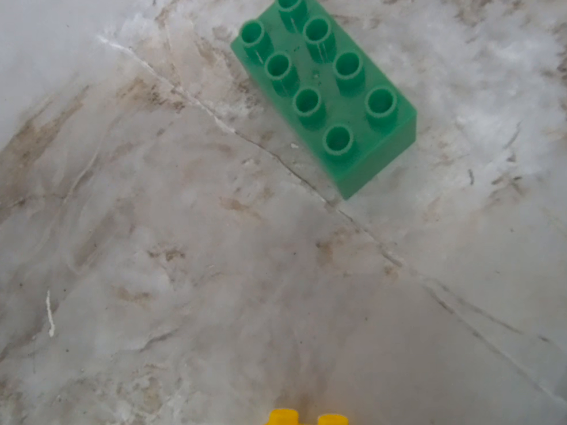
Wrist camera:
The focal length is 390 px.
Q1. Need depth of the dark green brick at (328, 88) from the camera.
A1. Close to 12.8cm.

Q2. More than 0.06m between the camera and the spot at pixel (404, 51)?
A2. yes

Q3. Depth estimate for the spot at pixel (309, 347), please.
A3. The camera is 12.8cm from the spot at pixel (309, 347).

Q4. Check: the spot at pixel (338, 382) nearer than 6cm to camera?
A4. no

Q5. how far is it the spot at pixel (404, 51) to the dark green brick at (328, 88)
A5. approx 3.7cm

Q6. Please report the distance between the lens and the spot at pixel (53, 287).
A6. Close to 16.7cm.

